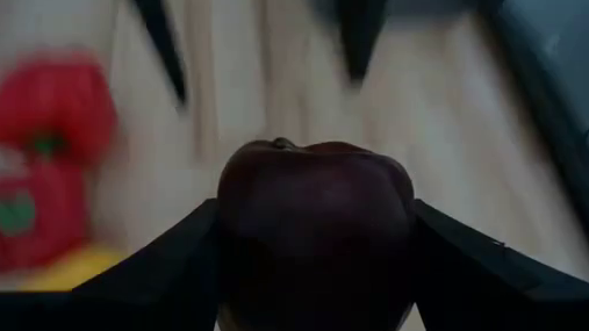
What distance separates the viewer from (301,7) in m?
0.404

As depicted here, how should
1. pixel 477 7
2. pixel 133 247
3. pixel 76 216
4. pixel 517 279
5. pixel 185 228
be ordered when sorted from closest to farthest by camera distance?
1. pixel 517 279
2. pixel 185 228
3. pixel 76 216
4. pixel 133 247
5. pixel 477 7

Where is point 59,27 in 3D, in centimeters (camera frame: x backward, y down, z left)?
(-35.0, -13.3, 22.7)

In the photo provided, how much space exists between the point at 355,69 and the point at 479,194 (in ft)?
0.707

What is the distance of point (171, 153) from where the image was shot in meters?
0.307

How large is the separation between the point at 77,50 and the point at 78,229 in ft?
0.678

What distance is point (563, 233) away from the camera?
322 millimetres

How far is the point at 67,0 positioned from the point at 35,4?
0.029m

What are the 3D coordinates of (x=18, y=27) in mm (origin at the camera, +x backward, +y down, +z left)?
(-344, -131, 264)

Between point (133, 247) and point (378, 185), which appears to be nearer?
point (378, 185)

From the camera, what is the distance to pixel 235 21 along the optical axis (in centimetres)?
38.3

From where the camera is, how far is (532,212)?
0.327 metres

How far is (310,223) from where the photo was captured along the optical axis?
82mm

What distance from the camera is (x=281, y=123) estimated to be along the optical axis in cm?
33.4

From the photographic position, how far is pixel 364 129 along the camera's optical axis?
342 millimetres

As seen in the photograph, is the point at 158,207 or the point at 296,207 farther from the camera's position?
the point at 158,207
